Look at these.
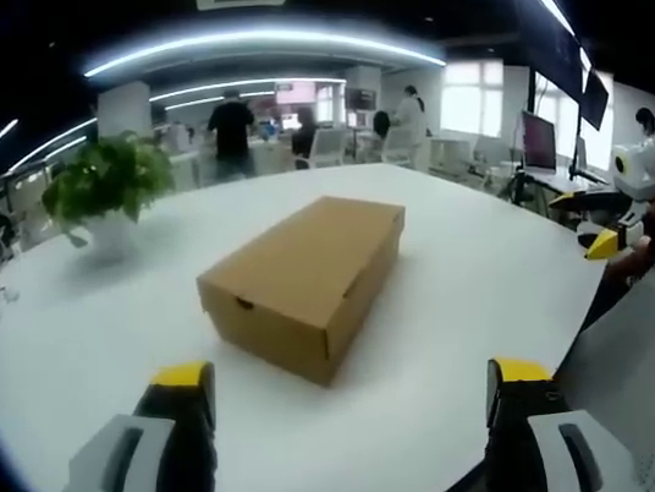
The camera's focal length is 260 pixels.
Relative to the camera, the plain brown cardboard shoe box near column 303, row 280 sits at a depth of 0.24 metres.
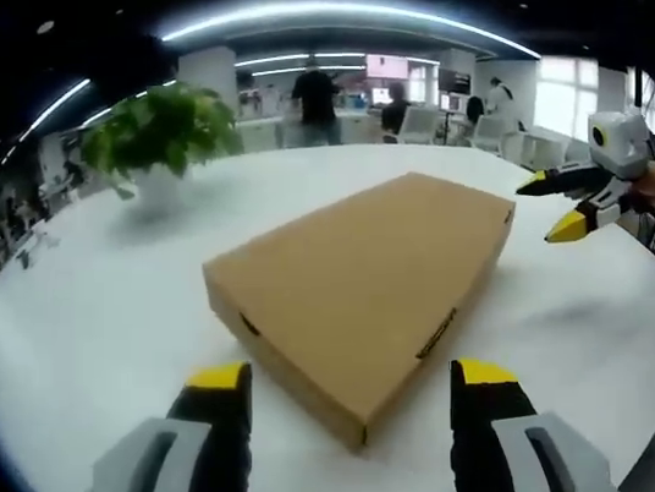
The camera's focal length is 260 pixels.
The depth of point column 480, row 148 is 2.63 metres.
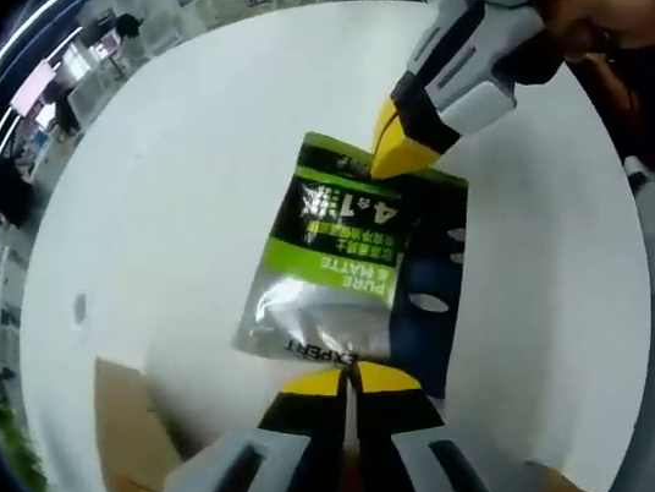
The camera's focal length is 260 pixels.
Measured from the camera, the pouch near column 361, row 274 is 0.14 metres away.
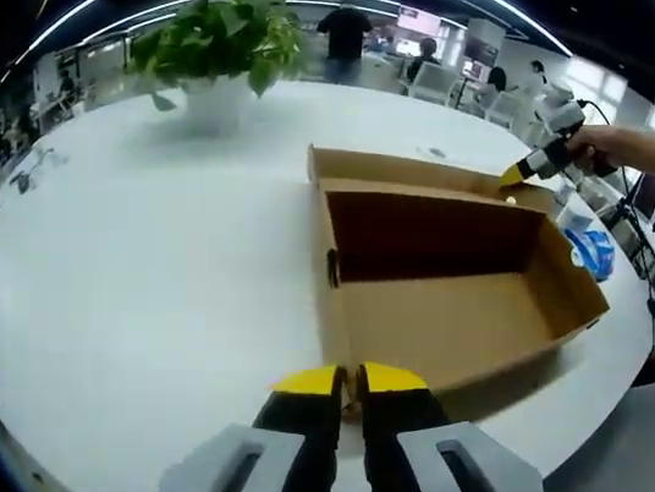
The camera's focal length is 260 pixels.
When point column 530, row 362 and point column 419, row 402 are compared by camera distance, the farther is point column 530, row 362.
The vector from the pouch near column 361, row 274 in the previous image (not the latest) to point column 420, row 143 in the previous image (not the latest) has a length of 0.08 metres.
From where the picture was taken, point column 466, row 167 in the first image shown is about 4.20 metres away.
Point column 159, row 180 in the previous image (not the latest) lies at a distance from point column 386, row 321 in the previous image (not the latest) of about 0.26 metres.
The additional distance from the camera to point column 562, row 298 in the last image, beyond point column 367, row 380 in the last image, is 0.12 metres.
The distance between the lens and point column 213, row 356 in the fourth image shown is 0.18 metres.
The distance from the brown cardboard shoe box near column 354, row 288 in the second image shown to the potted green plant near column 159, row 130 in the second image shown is 0.47 metres.
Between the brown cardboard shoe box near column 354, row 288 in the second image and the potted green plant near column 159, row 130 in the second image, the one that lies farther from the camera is the potted green plant.
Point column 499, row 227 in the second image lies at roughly 0.20 metres from the camera.
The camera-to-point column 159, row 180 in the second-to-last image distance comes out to 0.23 metres.
